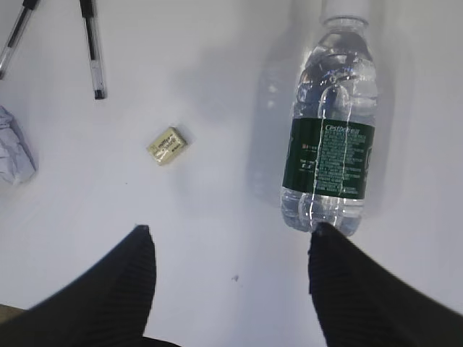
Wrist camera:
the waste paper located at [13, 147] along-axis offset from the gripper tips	24.1 centimetres
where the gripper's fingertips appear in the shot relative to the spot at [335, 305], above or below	Above
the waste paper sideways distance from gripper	Left 21.4 centimetres
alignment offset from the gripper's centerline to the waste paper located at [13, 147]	Left 21.4 centimetres, then down 6.6 centimetres
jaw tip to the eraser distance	21.6 centimetres
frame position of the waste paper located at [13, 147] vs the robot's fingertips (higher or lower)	Higher
